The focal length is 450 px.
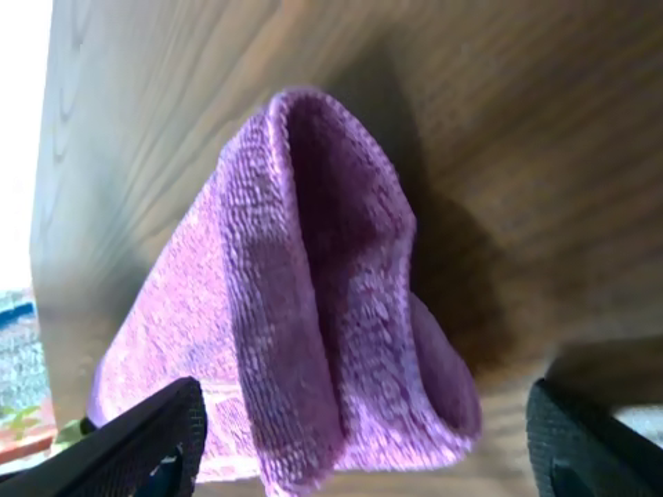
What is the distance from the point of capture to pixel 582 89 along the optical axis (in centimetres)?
7.6

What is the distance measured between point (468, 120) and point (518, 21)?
21mm

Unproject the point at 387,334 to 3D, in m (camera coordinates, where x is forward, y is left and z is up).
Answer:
(0.092, -0.012, -0.018)

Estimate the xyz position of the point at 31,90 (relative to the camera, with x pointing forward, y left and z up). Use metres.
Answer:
(0.640, 0.411, 0.217)

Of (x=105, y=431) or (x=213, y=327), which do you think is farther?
(x=213, y=327)

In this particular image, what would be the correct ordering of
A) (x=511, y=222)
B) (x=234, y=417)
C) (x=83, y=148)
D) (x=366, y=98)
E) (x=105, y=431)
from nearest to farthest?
(x=105, y=431), (x=511, y=222), (x=366, y=98), (x=234, y=417), (x=83, y=148)

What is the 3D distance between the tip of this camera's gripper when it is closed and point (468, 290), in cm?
3.6

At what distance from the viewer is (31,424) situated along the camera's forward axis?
3.669 feet

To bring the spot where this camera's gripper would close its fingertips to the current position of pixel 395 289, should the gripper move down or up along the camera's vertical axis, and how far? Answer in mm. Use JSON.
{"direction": "up", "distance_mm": 26}

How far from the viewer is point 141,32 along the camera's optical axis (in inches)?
9.97

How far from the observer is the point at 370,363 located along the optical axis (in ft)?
0.31

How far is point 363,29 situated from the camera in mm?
118

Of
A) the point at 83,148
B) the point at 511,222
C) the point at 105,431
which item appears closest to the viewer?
the point at 105,431

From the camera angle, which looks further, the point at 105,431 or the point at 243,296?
the point at 243,296

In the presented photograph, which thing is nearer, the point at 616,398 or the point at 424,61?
the point at 616,398

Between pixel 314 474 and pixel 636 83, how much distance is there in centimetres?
9.5

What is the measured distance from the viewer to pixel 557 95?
8.0 centimetres

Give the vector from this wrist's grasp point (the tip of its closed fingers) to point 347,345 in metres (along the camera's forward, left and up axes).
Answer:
(0.003, 0.003, 0.013)

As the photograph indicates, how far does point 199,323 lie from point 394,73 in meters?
0.10

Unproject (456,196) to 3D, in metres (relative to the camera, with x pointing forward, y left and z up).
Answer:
(0.100, -0.029, 0.012)

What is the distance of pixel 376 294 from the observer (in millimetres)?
95

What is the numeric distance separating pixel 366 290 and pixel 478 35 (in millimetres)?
59

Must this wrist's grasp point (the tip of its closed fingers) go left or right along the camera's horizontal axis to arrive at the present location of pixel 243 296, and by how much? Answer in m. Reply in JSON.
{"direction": "left", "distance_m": 0.025}

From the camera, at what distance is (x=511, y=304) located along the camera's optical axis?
0.09m

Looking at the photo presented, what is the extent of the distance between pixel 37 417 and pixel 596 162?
135.8 centimetres

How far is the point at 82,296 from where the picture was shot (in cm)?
48.7

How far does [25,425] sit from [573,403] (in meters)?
1.35
